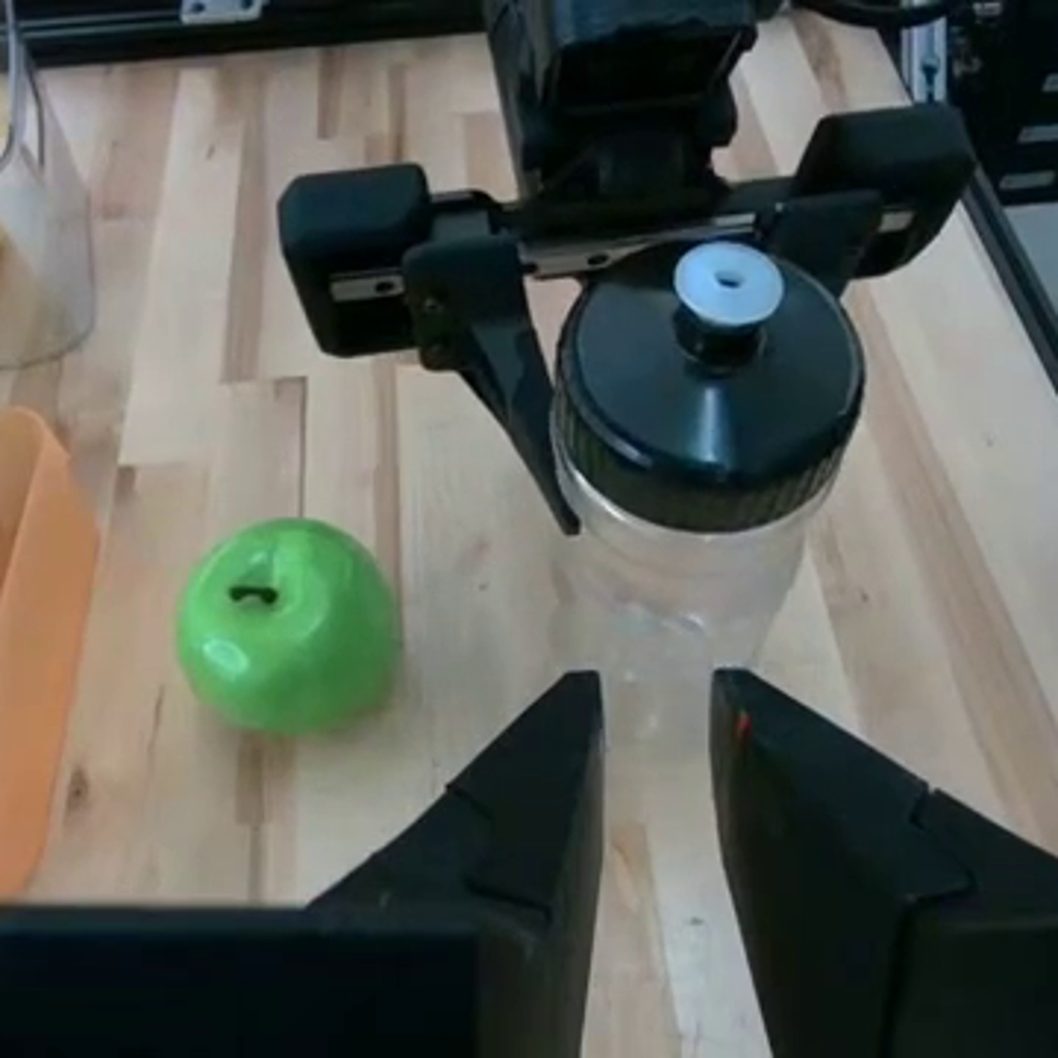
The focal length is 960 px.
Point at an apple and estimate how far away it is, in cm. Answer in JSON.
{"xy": [286, 603], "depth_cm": 33.0}
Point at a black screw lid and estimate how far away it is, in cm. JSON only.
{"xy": [712, 354], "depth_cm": 19.6}
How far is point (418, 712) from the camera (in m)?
0.38
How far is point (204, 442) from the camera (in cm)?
45.0
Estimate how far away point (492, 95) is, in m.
0.58
